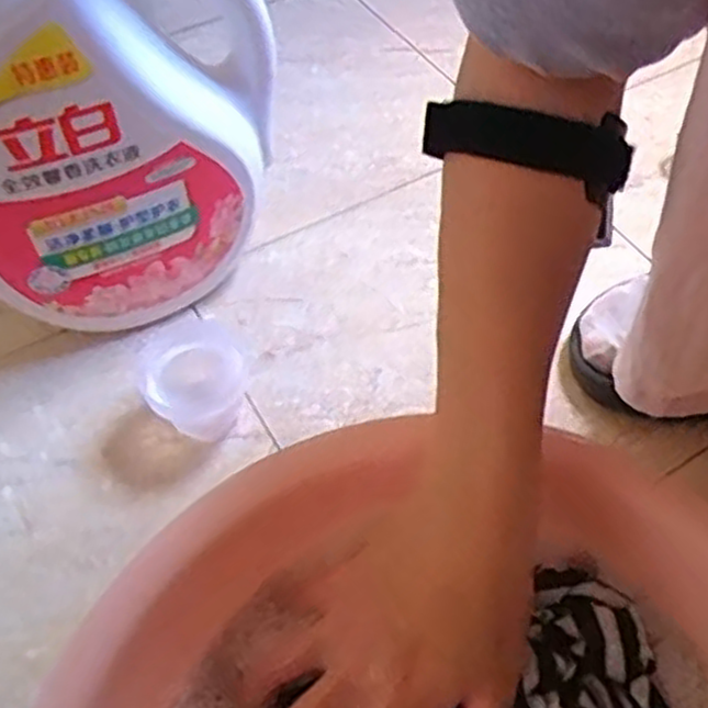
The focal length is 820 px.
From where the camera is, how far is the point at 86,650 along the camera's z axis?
0.350 meters

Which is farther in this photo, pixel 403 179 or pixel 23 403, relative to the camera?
pixel 403 179

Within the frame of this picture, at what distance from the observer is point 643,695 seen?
35.0cm

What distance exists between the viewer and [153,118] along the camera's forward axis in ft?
1.495

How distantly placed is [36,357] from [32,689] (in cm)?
21.4

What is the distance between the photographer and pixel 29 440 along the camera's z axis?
0.526 m

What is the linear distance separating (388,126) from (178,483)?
1.138 feet

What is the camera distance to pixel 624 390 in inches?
17.53

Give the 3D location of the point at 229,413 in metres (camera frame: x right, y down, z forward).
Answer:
(-0.076, 0.035, 0.517)

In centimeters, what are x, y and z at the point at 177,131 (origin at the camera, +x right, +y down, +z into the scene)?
(-10.1, -12.9, 47.3)

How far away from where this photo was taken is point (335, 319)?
0.570 meters

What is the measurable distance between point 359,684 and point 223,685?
82mm

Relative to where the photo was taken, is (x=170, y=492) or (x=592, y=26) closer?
(x=592, y=26)

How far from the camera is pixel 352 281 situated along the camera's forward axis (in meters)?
0.590

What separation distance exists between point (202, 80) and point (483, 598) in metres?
0.323

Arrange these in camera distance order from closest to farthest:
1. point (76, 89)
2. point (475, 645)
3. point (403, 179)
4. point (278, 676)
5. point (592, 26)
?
point (592, 26)
point (475, 645)
point (278, 676)
point (76, 89)
point (403, 179)

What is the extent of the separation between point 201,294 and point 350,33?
35.7cm

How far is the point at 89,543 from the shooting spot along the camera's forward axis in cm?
48.6

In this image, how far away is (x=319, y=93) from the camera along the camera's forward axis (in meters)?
0.725

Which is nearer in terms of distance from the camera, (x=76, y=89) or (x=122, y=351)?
(x=76, y=89)

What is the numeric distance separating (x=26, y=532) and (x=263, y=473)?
0.193 metres

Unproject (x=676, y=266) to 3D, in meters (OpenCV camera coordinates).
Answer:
(0.142, -0.039, 0.349)

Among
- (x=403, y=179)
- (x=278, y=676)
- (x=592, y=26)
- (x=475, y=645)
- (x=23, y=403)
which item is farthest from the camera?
(x=403, y=179)
